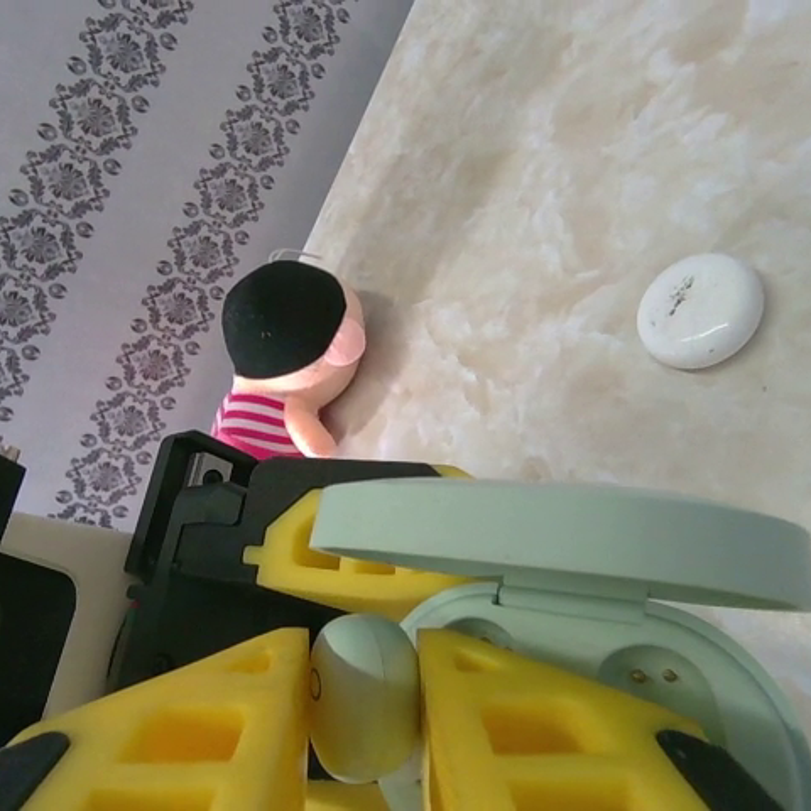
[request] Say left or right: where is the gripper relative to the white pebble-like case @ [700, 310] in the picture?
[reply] Left.
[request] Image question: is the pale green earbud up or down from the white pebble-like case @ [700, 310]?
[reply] Down.
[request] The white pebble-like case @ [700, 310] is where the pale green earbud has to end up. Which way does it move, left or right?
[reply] Right.
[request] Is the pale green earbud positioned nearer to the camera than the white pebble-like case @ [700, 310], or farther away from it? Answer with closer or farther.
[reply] Closer.
